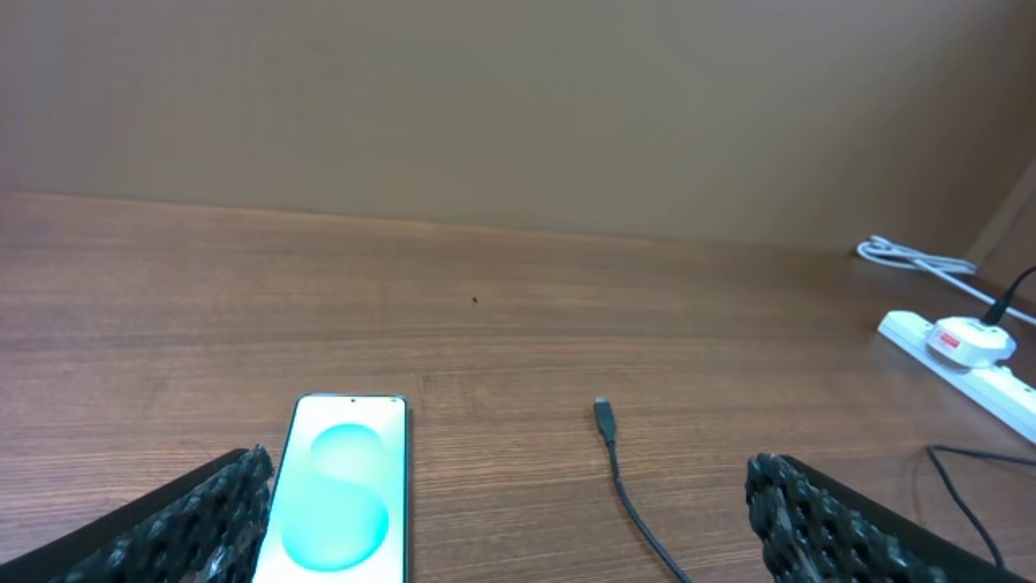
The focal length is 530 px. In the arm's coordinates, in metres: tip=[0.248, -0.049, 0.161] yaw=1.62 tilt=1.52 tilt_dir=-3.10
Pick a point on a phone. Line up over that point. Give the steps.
Phone: at (335, 541)
Where the gripper would land: below the image
Gap right in the image ≈ -0.058 m
Gap up in the image ≈ 0.096 m
Image right, in the arm's axes = (cos(yaw), sin(yaw)) = (cos(1.62), sin(1.62)) = (-0.049, 0.999)
Image up, in the arm's axes = (-sin(yaw), cos(yaw)) = (-0.999, -0.049)
Move = gap right × image right + gap up × image up = -0.058 × (-0.049, 0.999) + 0.096 × (-0.999, -0.049) = (-0.093, -0.063) m
New position = tip + move = (0.248, -0.049) + (-0.093, -0.063) = (0.155, -0.112) m
Distance to move = √((-0.093)² + (-0.063)²) = 0.112 m
Lined up already (within 0.02 m)? 0.112 ≥ 0.02, so no
